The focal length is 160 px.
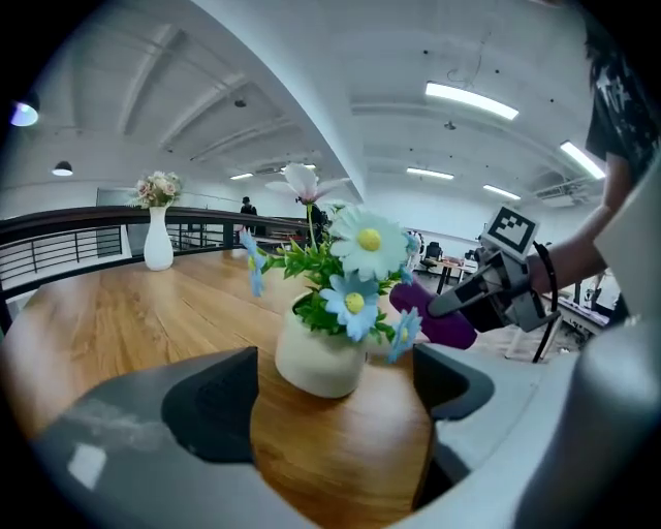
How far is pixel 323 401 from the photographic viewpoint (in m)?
0.12

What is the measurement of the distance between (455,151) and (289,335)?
188.12 inches

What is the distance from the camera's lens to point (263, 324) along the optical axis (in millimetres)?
232

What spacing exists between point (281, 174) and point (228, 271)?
5.11 m

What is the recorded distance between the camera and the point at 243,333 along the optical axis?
0.660 feet

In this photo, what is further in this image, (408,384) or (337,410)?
(408,384)

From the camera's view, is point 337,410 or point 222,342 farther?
point 222,342

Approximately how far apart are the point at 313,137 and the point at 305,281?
2.06 m

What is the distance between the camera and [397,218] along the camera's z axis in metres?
4.50

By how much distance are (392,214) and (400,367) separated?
4976mm

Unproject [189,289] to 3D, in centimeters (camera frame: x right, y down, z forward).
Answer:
(-34.0, 5.2, 28.6)

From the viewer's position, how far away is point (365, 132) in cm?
285.2

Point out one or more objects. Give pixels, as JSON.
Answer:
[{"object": "cloth", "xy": [434, 315]}]

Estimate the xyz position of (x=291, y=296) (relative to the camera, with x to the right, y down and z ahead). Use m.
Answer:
(-0.100, 0.067, 0.355)

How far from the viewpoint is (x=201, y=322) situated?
0.20 metres

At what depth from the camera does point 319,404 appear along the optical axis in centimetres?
12.1

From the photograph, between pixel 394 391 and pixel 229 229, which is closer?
pixel 394 391

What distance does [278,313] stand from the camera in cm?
27.3
